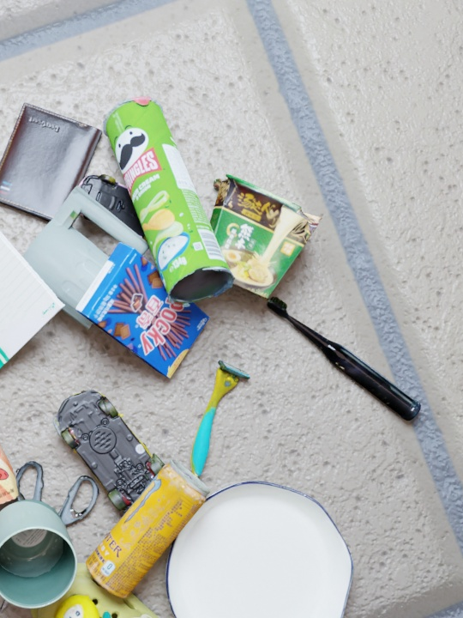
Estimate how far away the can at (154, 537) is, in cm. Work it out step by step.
Opposite edges: (193, 473), (101, 586)
True span across the view ~ 15.5 cm
Span in pixels = sqrt((193 - 101)**2 + (586 - 473)**2) = 146 px
Focal length ~ 790 px
Distance = focal length * true span / span in pixels = 790 * 15.5 / 146 = 83.9 cm
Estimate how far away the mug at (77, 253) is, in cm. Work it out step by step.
Opposite edges: (128, 194), (53, 292)
True span across the view ~ 13.4 cm
Span in pixels = sqrt((128 - 53)**2 + (292 - 194)**2) = 123 px
Distance = focal length * true span / span in pixels = 790 * 13.4 / 123 = 86.1 cm
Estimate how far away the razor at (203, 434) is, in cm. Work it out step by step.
Opposite edges: (240, 369), (191, 468)
True span across the view ~ 12.5 cm
Span in pixels = sqrt((240 - 191)**2 + (468 - 369)**2) = 110 px
Distance = focal length * true span / span in pixels = 790 * 12.5 / 110 = 89.8 cm
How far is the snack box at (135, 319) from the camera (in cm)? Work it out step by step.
Opposite edges: (96, 276), (191, 347)
True span across the view ~ 12.8 cm
Span in pixels = sqrt((191 - 96)**2 + (347 - 276)**2) = 119 px
Distance = focal length * true span / span in pixels = 790 * 12.8 / 119 = 85.0 cm
